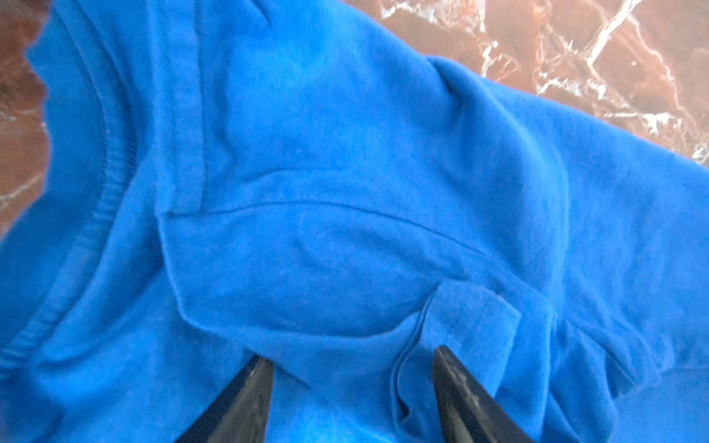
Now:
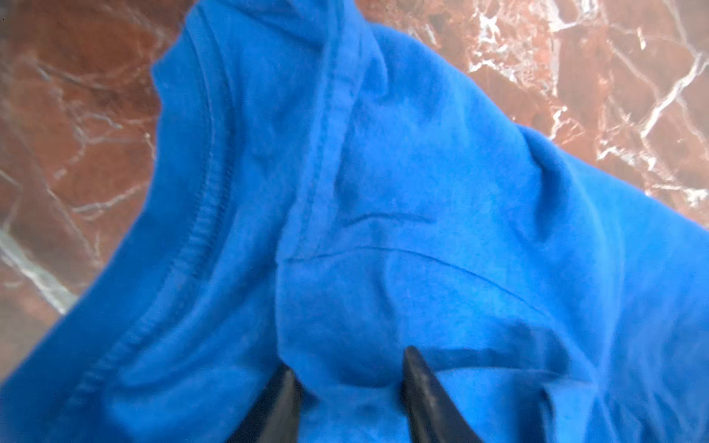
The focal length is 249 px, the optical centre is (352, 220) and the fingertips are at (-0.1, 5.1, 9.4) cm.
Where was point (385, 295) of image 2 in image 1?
[305, 249]
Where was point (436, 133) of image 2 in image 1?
[327, 72]
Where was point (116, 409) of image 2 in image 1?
[43, 382]
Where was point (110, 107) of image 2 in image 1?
[2, 101]
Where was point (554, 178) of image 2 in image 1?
[471, 103]
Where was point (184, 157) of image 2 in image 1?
[78, 138]
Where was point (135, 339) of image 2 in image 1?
[49, 315]
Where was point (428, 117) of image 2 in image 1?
[313, 55]
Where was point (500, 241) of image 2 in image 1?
[425, 181]
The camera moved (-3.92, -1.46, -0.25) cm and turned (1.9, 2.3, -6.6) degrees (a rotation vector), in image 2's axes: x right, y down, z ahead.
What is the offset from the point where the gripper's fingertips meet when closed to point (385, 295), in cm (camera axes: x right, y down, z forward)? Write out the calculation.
Match in image 1: (305, 249)
Lens distortion: small
With the camera's turn undone = (305, 249) rotated by (-1.9, -2.3, 6.6) degrees = (291, 251)
Parallax in x = 291 - 385 = -94 px
Pixels from centre = 291 - 352 = -61 px
Depth = (focal length × move right - pixels from centre × move ahead) / parallax = (249 × (-3.92) - (-61) × (-0.25)) / (-94) = (-976.08 - 15.25) / (-94) = -991.33 / (-94) = 10.5 cm
Right of the camera ≈ 1.4 cm
Down from the camera ≈ 3.0 cm
Offset = (right, down, depth) - fingertips = (1.4, 3.0, 10.5) - (-0.1, 5.1, 9.4) = (1.5, -2.1, 1.1) cm
Would closing now pinch that exact spot? no
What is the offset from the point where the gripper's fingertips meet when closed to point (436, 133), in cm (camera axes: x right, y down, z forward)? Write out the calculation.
Match in image 1: (327, 72)
Lens distortion: small
With the camera's turn undone = (327, 72) rotated by (-1.9, -2.3, 6.6) degrees = (334, 80)
Parallax in x = 334 - 436 = -102 px
Pixels from centre = 334 - 352 = -18 px
Depth = (focal length × move right - pixels from centre × move ahead) / parallax = (249 × (-3.92) - (-18) × (-0.25)) / (-102) = (-976.08 - 4.5) / (-102) = -980.58 / (-102) = 9.6 cm
Right of the camera ≈ 3.2 cm
Down from the camera ≈ -3.1 cm
Offset = (right, down, depth) - fingertips = (3.2, -3.1, 9.6) - (-0.1, 5.1, 9.4) = (3.3, -8.2, 0.2) cm
Would closing now pinch that exact spot? no
